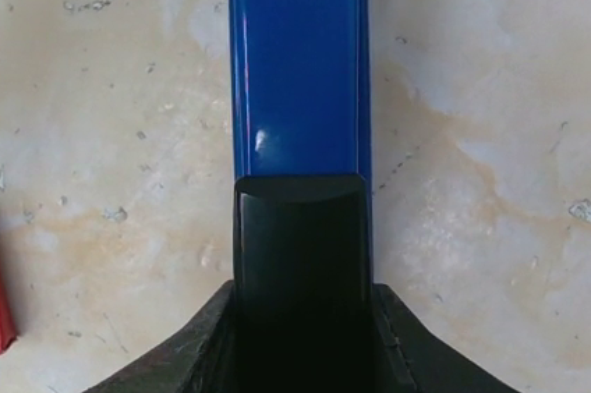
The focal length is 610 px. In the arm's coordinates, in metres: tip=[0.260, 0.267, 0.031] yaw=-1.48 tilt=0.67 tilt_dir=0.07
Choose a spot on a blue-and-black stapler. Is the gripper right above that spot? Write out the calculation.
Blue-and-black stapler: at (298, 41)
Going straight down, the gripper lands at: (312, 294)
Error right in the picture ≈ -0.003 m
Error up in the picture ≈ 0.058 m
Picture right, in the arm's axes = (cos(yaw), sin(yaw)) = (cos(-1.48), sin(-1.48)) = (0.091, -0.996)
Picture up, in the arm's axes = (-sin(yaw), cos(yaw)) = (0.996, 0.091)
Move = error right · picture right + error up · picture up = -0.003 · (0.091, -0.996) + 0.058 · (0.996, 0.091) = (0.057, 0.008) m
Goal = tip + move = (0.260, 0.267) + (0.057, 0.008) = (0.317, 0.275) m
Length of the move = √(0.057² + 0.008²) = 0.058 m
Lined up (within 0.02 m)? 0.058 ≥ 0.02, so no
